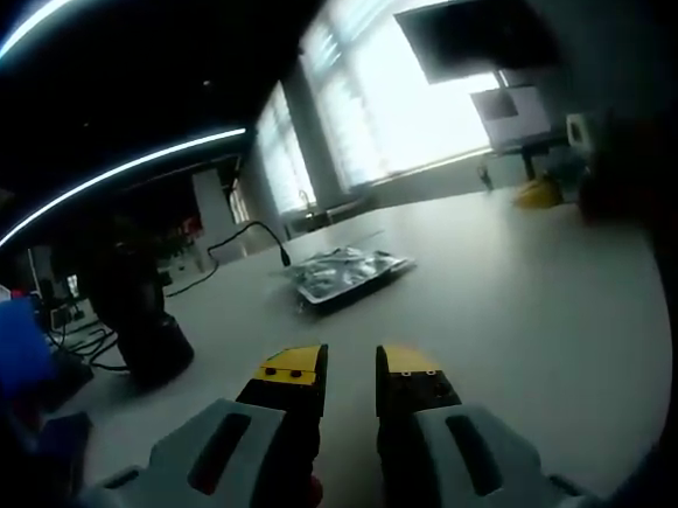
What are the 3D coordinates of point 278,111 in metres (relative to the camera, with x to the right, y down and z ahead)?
(-0.809, -1.865, 2.788)

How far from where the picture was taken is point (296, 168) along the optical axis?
2931 mm

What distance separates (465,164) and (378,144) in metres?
0.729

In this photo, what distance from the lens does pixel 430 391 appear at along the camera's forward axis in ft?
0.235

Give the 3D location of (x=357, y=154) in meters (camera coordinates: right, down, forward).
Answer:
(0.152, -0.820, 1.926)

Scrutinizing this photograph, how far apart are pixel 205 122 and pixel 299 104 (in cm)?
148.5

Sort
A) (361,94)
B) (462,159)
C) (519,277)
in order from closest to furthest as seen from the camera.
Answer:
(519,277), (462,159), (361,94)

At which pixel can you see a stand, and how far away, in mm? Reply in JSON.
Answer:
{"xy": [138, 319], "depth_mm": 169}

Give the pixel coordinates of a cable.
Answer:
[285, 256]

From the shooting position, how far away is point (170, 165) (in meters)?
3.035

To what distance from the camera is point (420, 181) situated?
147.2cm

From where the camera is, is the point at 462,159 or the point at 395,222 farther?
the point at 462,159

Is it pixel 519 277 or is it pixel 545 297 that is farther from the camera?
pixel 519 277

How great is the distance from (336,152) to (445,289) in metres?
2.133

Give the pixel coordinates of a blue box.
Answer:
(9, 342)

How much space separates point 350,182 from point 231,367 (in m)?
2.085

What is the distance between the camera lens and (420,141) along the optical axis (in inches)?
53.64

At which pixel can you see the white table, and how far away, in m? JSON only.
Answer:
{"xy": [523, 284], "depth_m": 0.170}

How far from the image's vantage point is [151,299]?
0.192 metres

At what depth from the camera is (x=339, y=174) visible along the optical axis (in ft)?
7.311

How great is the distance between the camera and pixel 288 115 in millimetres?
2591
